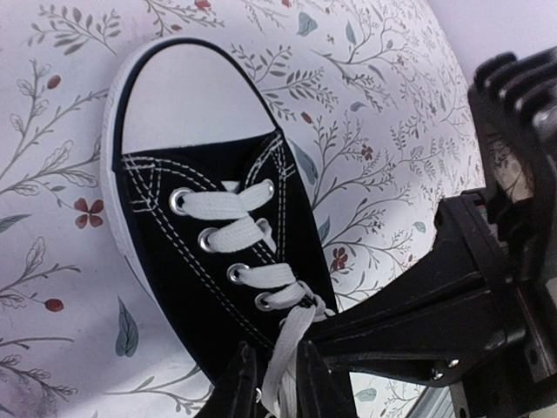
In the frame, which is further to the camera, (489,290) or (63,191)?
(63,191)

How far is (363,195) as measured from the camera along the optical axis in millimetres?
210

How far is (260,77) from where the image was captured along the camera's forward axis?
17.2cm

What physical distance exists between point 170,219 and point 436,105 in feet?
1.202

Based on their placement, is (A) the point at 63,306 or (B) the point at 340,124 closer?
(A) the point at 63,306

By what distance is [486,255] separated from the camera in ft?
0.298

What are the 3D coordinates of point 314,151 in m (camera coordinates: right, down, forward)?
(0.025, -0.034, 0.188)

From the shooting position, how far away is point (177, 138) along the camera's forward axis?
0.097m

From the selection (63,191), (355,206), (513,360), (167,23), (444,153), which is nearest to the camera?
(513,360)

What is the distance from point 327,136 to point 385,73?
13.2 cm

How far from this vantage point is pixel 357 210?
0.670ft

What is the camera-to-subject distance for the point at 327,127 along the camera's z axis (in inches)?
7.84

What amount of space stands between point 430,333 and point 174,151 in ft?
0.349

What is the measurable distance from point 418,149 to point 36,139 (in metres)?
0.307

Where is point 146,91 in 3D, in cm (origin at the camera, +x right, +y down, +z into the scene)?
(-4.6, -4.0, 9.4)

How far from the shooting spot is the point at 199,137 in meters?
0.101

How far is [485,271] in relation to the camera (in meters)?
0.086

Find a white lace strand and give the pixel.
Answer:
(287, 335)
